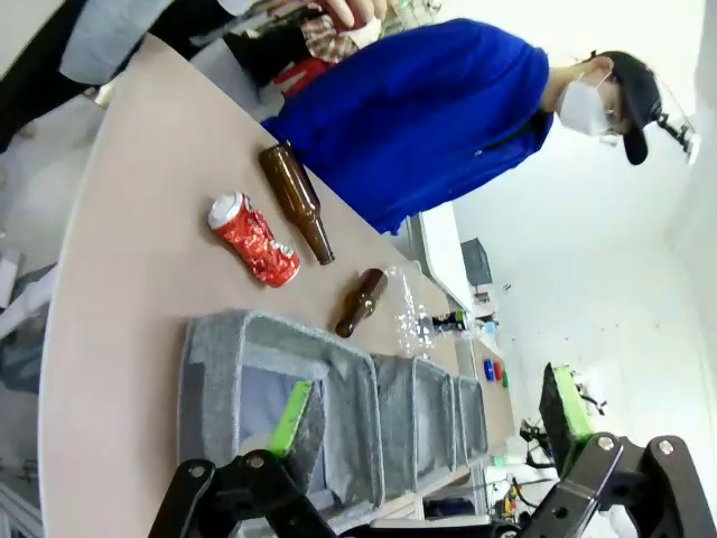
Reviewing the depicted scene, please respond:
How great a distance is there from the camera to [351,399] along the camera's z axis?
1.843 feet

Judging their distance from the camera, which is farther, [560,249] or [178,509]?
[560,249]

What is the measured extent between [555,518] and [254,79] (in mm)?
2355

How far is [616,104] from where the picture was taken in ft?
2.048

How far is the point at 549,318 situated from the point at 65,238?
3.704m

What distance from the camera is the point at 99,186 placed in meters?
0.313

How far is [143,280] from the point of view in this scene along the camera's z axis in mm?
342

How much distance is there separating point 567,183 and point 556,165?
0.212 m

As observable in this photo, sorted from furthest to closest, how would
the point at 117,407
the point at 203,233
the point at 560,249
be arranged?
the point at 560,249 → the point at 203,233 → the point at 117,407

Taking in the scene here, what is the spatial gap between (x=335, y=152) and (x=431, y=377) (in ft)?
1.600

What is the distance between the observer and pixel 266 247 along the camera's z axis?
46.4 cm

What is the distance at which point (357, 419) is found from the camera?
21.51 inches

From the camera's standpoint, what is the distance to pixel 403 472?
0.546m

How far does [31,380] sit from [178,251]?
734 mm

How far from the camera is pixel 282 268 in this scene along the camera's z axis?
477 millimetres

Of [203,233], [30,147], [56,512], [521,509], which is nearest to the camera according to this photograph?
[56,512]

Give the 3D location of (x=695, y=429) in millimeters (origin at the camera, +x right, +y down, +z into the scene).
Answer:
(2738, 1259, 2302)

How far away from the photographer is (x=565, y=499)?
69mm

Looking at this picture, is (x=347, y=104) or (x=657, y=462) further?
(x=347, y=104)

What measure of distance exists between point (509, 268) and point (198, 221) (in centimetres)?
374.0

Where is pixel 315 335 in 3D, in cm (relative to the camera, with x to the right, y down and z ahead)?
(-4.7, 6.6, 43.4)

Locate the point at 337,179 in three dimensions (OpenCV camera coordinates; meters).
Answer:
(-0.040, -0.184, 0.771)

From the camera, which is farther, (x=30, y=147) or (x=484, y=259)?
(x=484, y=259)
